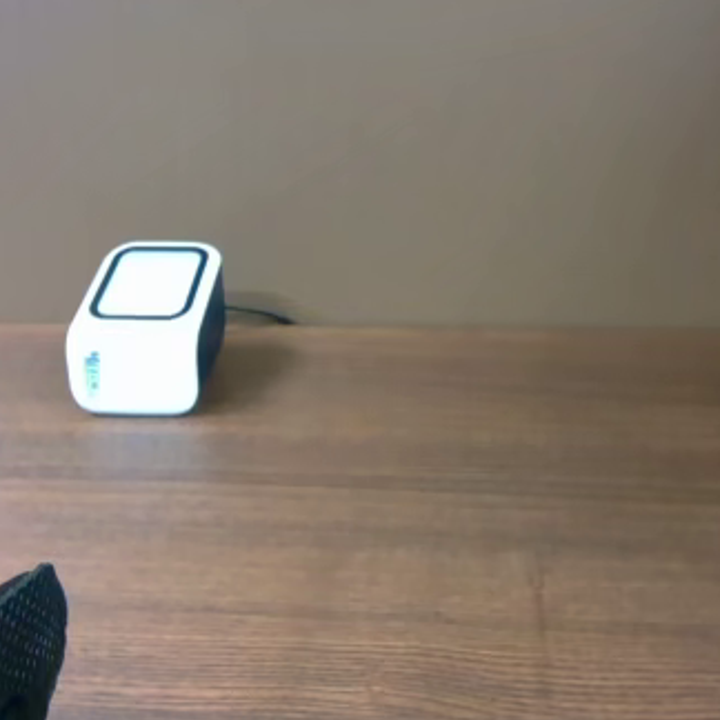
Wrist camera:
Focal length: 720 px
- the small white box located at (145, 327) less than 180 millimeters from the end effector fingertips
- no
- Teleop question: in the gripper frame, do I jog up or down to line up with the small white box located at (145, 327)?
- down
